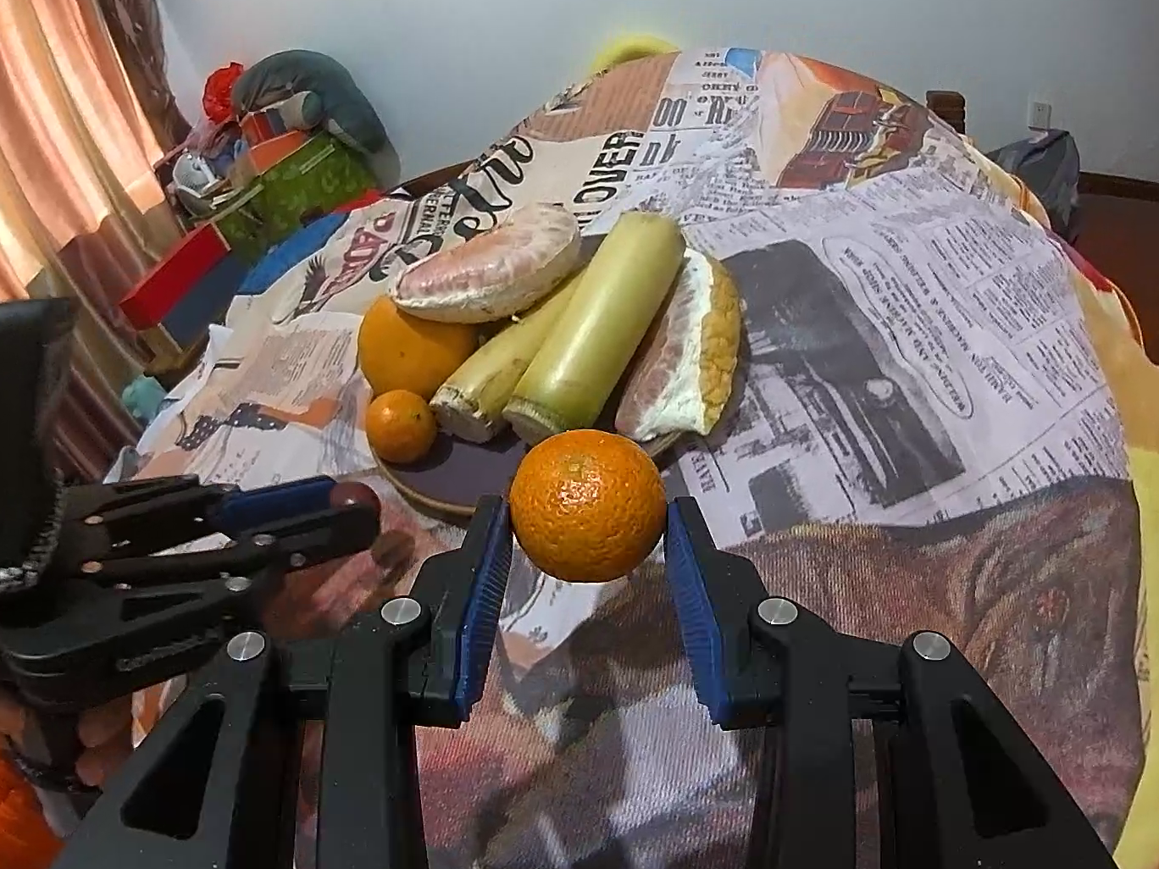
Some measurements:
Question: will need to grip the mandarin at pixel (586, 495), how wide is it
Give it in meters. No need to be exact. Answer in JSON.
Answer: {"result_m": 0.04}

